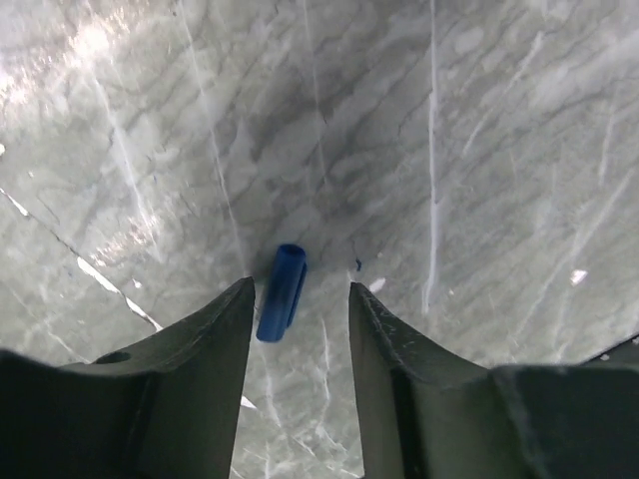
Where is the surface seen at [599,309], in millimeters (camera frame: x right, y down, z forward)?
(153, 37, 210)

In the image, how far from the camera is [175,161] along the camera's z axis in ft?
0.418

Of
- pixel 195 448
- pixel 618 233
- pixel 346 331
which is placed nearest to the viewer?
pixel 195 448

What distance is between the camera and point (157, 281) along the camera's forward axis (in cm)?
14.8

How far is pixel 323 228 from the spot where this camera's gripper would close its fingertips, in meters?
0.024

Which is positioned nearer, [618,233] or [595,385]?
[595,385]

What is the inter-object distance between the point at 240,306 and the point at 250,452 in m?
0.140

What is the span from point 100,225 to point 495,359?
203 millimetres

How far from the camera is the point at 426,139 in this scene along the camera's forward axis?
14.1 cm

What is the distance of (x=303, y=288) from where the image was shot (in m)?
0.163

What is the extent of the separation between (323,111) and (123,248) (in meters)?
0.086

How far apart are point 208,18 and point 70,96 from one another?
4.6 cm

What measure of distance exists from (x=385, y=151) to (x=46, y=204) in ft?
0.379

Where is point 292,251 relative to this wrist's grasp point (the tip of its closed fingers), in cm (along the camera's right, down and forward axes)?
(-0.4, -1.4, 0.0)

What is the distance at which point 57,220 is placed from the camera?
12.9 centimetres

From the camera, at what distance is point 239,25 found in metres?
0.112

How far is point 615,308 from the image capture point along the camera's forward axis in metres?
0.212

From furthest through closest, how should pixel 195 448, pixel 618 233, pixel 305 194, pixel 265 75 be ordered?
pixel 618 233, pixel 305 194, pixel 265 75, pixel 195 448

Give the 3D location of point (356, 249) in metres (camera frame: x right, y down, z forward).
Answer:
(0.016, 0.003, 0.159)

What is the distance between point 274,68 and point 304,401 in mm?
157

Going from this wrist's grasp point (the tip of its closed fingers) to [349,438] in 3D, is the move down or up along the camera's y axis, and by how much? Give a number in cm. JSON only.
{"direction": "down", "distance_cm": 2.4}

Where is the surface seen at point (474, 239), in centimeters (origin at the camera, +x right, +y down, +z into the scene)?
(6.8, -0.1, 16.8)

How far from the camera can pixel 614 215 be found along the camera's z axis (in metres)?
0.177

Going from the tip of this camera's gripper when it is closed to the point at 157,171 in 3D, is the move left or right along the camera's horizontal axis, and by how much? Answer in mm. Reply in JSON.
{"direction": "left", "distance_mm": 47}

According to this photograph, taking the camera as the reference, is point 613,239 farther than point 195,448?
Yes

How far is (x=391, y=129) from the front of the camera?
0.136m

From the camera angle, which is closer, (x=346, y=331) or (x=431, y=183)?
(x=346, y=331)
